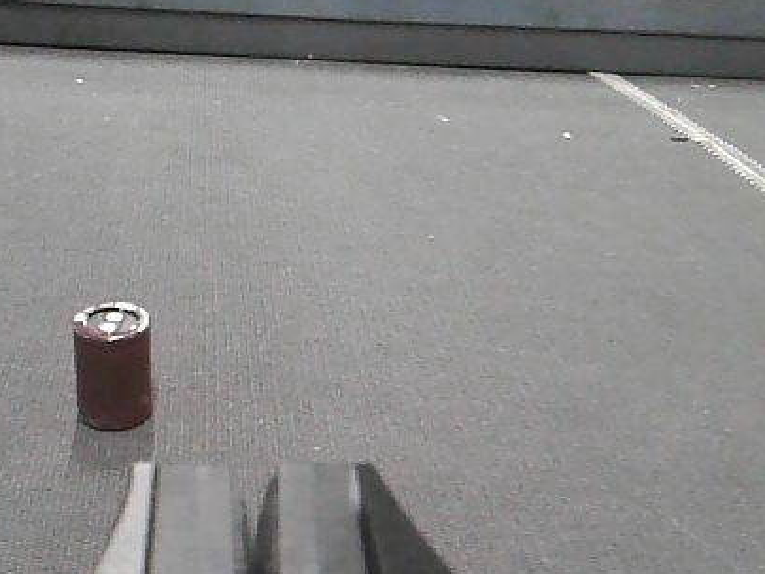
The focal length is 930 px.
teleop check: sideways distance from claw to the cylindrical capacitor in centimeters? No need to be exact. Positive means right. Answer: -5
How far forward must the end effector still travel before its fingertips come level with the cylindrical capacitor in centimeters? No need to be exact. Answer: 23
